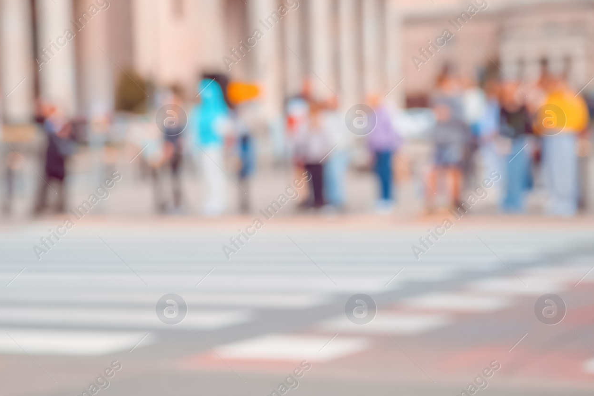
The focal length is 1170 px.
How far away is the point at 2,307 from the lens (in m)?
10.0

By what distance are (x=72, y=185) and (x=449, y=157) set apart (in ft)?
49.9

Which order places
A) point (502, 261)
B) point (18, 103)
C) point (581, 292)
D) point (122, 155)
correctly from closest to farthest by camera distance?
1. point (581, 292)
2. point (502, 261)
3. point (122, 155)
4. point (18, 103)

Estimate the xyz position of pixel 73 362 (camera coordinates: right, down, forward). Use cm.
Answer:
(-141, 104, 731)

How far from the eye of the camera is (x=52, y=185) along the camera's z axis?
25.4 m

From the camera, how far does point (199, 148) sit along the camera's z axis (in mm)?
19244

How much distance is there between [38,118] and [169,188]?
6554 millimetres

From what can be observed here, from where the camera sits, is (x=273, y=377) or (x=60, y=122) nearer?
(x=273, y=377)

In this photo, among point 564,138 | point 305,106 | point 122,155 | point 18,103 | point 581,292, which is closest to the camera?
point 581,292

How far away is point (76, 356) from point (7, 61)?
6246 cm

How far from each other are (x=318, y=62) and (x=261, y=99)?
17.3 metres

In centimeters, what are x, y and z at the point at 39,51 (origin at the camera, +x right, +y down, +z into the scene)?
(-1573, -894, 7100)

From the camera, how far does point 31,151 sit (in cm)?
2573

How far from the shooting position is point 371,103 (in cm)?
2168

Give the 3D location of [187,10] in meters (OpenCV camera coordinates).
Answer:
(-7.09, -12.09, 75.46)

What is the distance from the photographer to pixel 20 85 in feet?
222

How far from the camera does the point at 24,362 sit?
7.37 metres

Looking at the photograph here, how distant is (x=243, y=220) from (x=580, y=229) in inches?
211

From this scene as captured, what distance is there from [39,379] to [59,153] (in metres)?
13.9

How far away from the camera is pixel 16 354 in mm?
7671

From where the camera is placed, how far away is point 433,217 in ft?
59.4

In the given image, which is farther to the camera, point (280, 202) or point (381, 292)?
point (280, 202)

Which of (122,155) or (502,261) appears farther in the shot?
(122,155)
